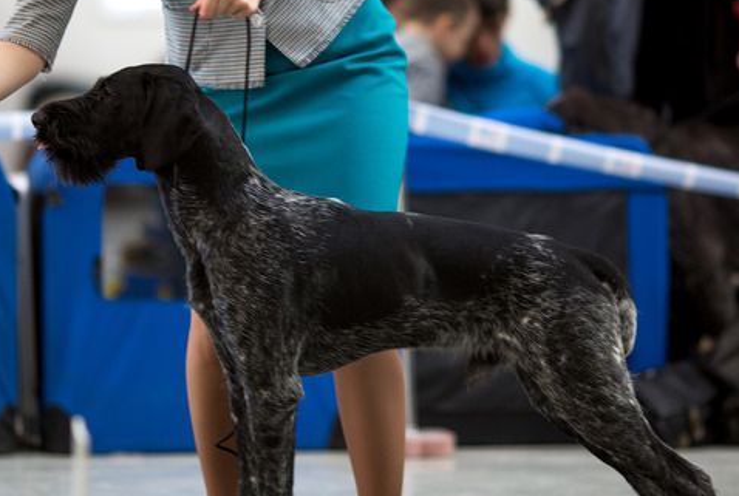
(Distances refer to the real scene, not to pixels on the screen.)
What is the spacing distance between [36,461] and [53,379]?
1.12 feet

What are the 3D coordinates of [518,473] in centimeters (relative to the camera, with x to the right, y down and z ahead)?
(41, 62, 811)

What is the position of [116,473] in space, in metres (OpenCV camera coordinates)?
(-0.69, 0.61, 8.03)

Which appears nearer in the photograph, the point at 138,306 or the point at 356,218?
the point at 356,218

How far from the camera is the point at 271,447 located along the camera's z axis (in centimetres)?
471

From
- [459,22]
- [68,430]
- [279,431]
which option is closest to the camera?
[279,431]

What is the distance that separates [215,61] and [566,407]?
0.92 m

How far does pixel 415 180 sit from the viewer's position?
29.8 feet

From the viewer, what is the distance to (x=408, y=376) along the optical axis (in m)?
8.97

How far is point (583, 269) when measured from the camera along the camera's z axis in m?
4.95

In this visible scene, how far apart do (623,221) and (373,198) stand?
3.93 m

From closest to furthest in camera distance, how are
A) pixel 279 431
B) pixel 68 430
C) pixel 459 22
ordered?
pixel 279 431
pixel 68 430
pixel 459 22

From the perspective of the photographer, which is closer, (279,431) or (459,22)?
(279,431)

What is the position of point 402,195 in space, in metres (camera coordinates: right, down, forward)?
(0.10, -0.16, 8.94)

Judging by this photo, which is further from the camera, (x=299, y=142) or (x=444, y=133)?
(x=444, y=133)

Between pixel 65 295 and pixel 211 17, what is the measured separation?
4.04 metres

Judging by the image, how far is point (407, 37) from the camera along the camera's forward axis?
986cm

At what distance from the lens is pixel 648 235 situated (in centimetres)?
914

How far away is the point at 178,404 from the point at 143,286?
37cm

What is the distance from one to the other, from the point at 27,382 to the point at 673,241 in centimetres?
212

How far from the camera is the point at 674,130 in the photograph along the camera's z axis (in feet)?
32.1

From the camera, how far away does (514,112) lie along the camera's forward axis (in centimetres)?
948

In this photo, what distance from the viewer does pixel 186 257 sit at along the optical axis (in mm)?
4921
